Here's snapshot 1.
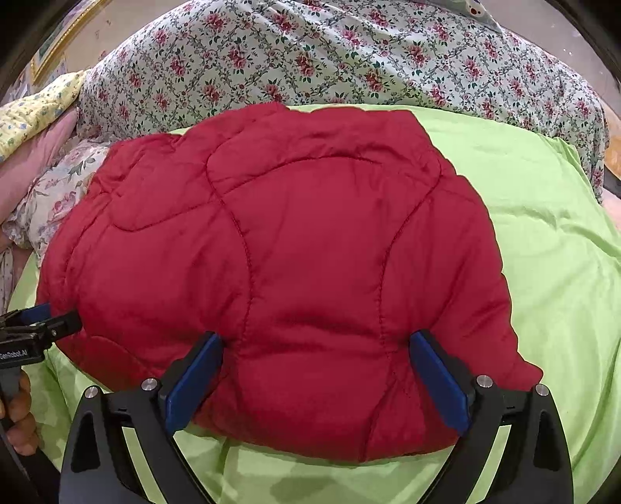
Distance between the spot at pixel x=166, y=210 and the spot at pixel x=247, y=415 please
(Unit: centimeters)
About 12.4 cm.

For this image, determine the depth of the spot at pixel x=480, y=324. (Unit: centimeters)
About 9.0 cm.

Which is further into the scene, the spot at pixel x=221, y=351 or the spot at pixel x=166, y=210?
The spot at pixel x=166, y=210.

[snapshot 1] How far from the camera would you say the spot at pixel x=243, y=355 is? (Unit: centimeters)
About 9.2 cm.

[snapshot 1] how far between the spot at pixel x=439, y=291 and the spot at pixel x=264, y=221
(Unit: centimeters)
About 9.0 cm.

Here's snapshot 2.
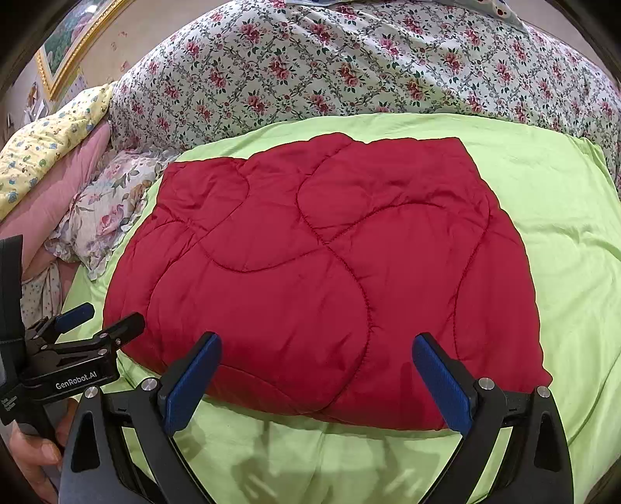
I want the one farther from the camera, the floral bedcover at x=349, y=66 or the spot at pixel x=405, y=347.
The floral bedcover at x=349, y=66.

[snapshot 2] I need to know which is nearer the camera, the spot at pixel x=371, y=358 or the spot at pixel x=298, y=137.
The spot at pixel x=371, y=358.

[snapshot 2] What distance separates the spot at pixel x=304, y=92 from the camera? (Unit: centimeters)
About 42.1 cm.

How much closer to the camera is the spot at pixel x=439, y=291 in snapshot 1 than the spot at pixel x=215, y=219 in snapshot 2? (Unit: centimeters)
13.2 cm.

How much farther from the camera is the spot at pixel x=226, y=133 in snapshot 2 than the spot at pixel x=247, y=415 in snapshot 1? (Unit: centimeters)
43.4 cm.

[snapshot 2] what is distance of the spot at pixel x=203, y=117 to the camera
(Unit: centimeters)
About 48.0 cm.

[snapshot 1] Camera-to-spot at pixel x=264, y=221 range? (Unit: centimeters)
About 11.6 cm.

